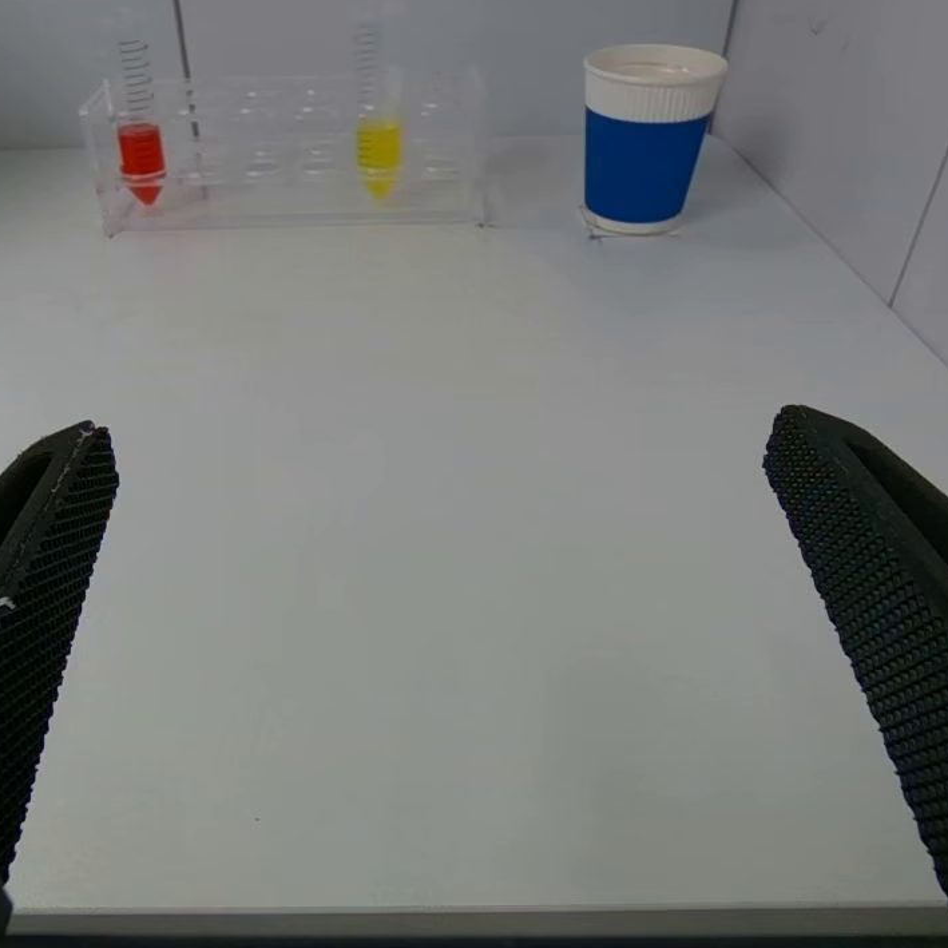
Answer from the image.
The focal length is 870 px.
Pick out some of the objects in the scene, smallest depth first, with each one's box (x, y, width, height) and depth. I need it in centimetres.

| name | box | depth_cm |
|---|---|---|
| blue paper cup | [584, 44, 142, 190] | 46.4 |
| clear test tube | [352, 3, 50, 199] | 51.4 |
| clear test tube | [112, 12, 55, 194] | 53.3 |
| clear test tube rack | [82, 68, 402, 167] | 58.1 |

